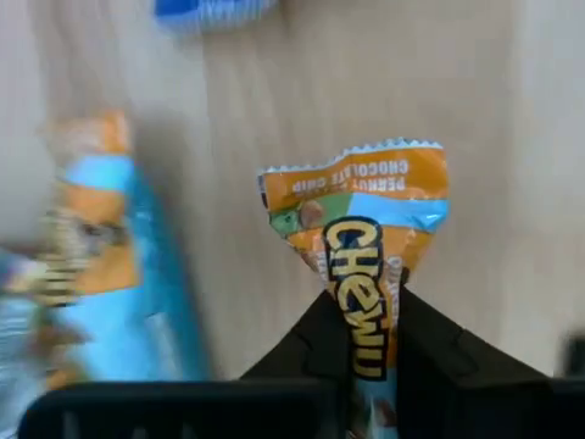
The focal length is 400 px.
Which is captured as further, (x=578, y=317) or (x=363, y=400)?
(x=578, y=317)

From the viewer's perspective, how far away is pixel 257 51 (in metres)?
0.118

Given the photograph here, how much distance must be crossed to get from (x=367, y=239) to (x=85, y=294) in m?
0.076

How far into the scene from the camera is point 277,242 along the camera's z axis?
13.0cm

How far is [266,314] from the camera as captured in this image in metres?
0.135

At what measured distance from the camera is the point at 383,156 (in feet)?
0.271

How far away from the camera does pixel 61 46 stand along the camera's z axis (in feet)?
0.395

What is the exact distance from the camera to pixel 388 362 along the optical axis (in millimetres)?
78

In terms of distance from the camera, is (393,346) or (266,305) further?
(266,305)

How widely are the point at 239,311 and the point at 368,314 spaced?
0.068 m

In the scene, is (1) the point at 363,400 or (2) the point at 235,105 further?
(2) the point at 235,105

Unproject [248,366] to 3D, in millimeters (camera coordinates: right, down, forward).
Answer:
(-15, 52, 140)

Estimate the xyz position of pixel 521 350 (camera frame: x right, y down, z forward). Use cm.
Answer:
(8.2, 4.7, 13.4)

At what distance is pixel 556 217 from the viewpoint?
12.4 cm

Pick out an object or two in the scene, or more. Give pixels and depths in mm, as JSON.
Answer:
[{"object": "blue-and-orange bar", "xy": [112, 268], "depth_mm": 108}, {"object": "orange-wrapped bar", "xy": [358, 232], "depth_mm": 78}]

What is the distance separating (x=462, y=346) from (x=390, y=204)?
0.099 ft

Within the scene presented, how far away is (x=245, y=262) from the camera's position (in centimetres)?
13.2

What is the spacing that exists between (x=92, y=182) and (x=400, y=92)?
91mm
